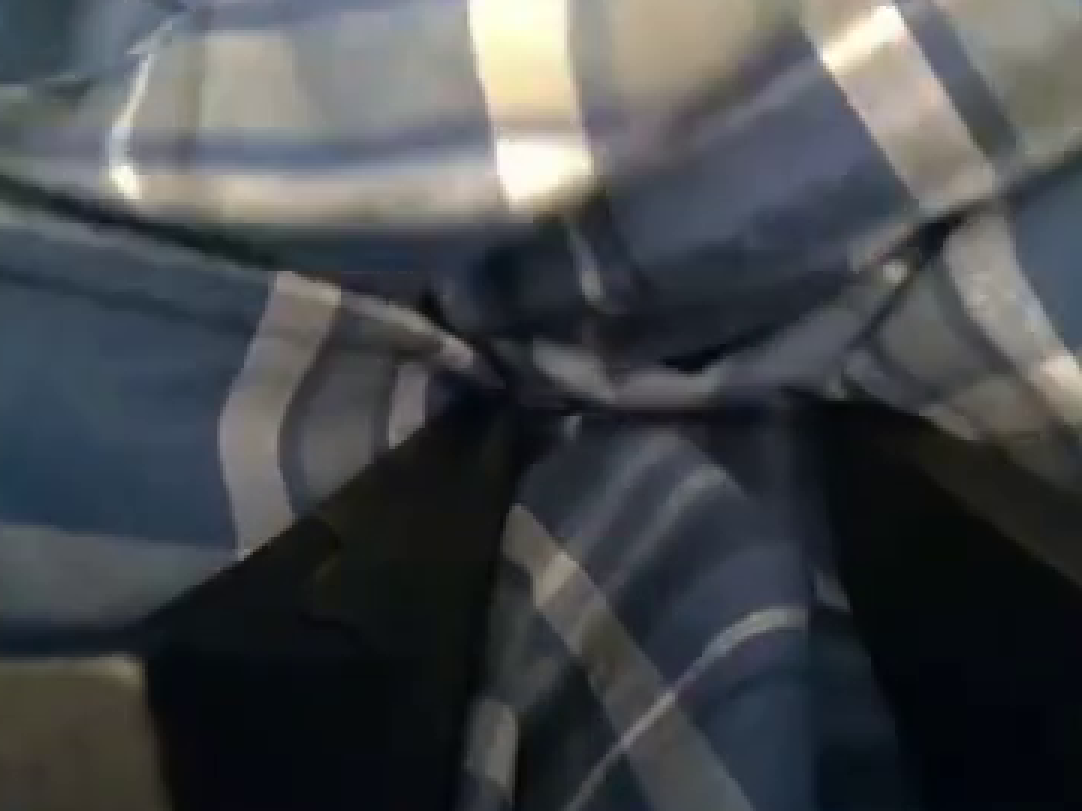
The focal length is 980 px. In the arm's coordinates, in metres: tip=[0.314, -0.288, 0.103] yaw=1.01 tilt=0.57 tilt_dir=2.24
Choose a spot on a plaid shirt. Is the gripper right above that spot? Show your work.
Plaid shirt: pixel (643, 450)
Where the gripper would land: (673, 448)
Error right in the picture ≈ -0.008 m
Error up in the picture ≈ -0.001 m
Picture right, in the arm's axes = (cos(yaw), sin(yaw)) = (cos(1.01), sin(1.01)) = (0.532, 0.847)
Picture up, in the arm's axes = (-sin(yaw), cos(yaw)) = (-0.847, 0.532)
Move = error right × picture right + error up × picture up = -0.008 × (0.532, 0.847) + (-0.001) × (-0.847, 0.532) = (-0.003, -0.007) m
Goal = tip + move = (0.314, -0.288) + (-0.003, -0.007) = (0.311, -0.295) m
Distance to move = √((-0.003)² + (-0.007)²) = 0.008 m
Lined up (within 0.02 m)? 0.008 < 0.02, so yes
